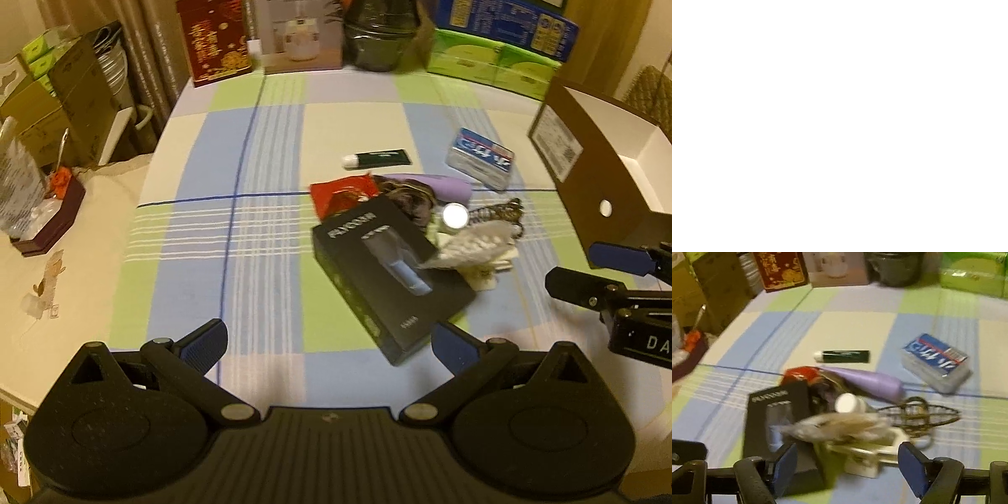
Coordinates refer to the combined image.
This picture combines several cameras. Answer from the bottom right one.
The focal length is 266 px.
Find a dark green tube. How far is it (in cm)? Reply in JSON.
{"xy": [844, 356], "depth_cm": 37.7}
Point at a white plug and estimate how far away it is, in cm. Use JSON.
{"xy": [869, 454], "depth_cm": 24.0}
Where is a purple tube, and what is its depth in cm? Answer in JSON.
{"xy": [869, 381], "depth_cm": 31.5}
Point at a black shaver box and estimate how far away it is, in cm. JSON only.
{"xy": [777, 422], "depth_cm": 26.6}
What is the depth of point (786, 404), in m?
0.282
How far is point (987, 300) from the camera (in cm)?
42.9
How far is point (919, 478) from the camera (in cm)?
9.3
